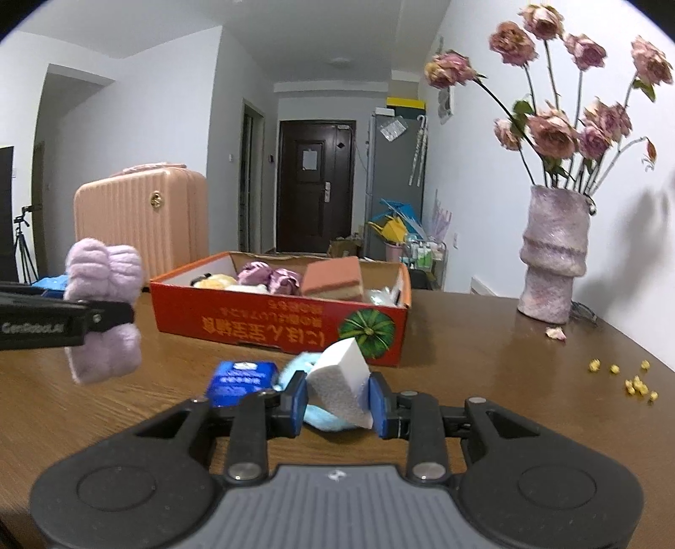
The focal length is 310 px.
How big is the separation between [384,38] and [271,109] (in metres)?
2.17

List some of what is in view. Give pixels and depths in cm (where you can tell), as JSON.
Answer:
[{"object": "yellow plush", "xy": [215, 283]}, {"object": "box", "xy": [253, 329], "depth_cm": 35.4}, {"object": "light blue plush toy", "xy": [320, 416]}, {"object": "small blue packet", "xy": [242, 380], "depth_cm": 25.3}, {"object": "white sponge block", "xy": [341, 380], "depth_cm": 12.8}, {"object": "orange layered sponge", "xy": [333, 278], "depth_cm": 37.8}]

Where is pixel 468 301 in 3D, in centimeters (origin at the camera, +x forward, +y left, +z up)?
(58.1, -25.6, 0.6)

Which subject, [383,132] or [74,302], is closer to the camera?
[74,302]

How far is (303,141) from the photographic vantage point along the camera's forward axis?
438.6cm

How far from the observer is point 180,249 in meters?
0.54

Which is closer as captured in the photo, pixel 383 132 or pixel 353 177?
pixel 383 132

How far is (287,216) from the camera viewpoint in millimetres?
4799

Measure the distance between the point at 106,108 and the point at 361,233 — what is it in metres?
3.98

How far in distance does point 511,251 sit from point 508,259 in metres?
0.04

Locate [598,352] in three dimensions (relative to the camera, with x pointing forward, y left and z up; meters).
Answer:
(0.369, -0.415, -0.076)

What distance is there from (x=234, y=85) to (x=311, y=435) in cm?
361.0

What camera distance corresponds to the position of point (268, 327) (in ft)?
1.15

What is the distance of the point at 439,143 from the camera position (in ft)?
7.25

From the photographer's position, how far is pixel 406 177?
2.85m

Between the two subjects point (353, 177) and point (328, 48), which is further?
point (353, 177)

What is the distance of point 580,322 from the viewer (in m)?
0.49

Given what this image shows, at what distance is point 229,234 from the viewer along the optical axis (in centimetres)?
327.9
